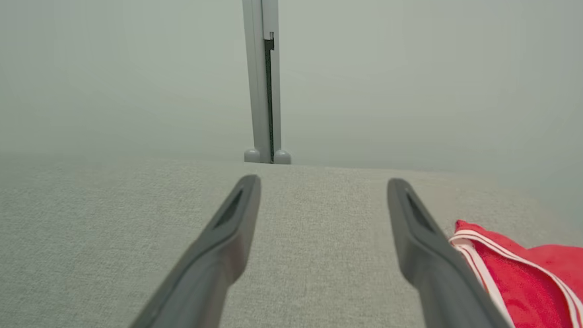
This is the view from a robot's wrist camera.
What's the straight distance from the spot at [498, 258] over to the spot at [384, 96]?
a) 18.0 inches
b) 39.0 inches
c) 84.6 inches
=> a) 18.0 inches
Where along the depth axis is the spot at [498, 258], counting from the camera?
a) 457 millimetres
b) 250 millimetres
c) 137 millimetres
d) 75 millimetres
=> b) 250 millimetres
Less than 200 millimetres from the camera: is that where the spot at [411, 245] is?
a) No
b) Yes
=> b) Yes
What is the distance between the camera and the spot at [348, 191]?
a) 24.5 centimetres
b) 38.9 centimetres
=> b) 38.9 centimetres
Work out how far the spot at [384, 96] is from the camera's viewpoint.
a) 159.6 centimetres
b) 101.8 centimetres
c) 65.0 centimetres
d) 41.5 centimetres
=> c) 65.0 centimetres
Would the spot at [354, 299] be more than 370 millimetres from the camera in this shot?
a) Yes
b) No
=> b) No
